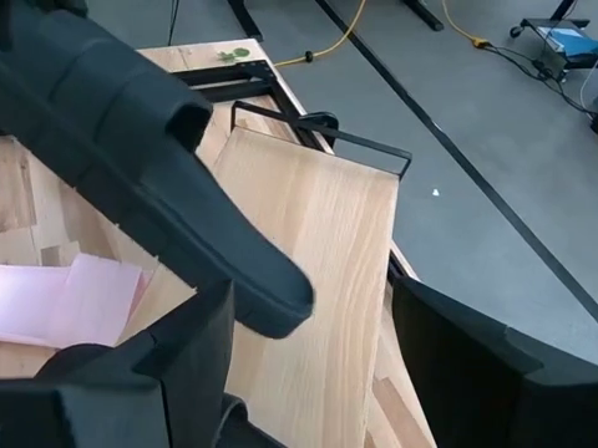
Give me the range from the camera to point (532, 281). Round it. Roughly 1.8 m.
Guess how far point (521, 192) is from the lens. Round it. Roughly 2.1 m.
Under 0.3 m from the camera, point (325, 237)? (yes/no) No.
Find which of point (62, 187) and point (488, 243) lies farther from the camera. Point (488, 243).
